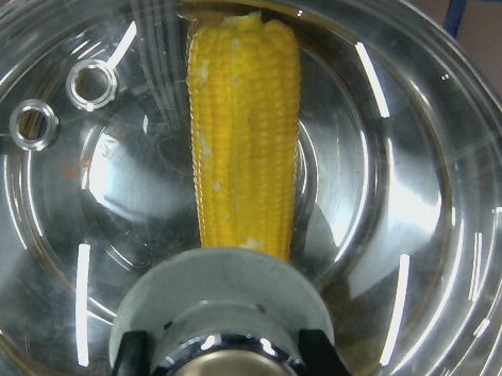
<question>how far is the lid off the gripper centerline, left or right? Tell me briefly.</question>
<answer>9.0 centimetres left or so.</answer>
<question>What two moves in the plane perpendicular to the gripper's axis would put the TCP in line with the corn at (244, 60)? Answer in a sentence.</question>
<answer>You'd move 1.2 centimetres right and 10.1 centimetres up.</answer>
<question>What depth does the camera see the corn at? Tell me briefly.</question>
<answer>About 20.3 centimetres from the camera.</answer>
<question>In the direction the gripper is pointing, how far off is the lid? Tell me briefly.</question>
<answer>Close to 11.0 centimetres.</answer>
